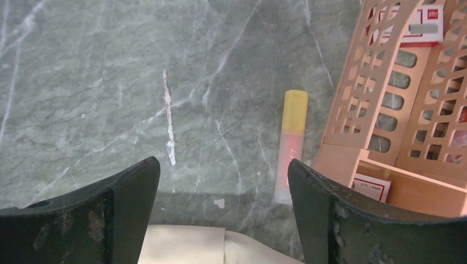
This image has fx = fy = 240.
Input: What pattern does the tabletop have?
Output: Marble-like veins
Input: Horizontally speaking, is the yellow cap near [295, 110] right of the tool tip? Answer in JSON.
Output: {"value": true}
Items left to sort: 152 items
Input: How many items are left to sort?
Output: There are 152 items left to sort.
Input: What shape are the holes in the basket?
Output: Rounded, elongated ovals
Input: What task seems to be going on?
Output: The gripper seems to be moving small items between the table and a basket.
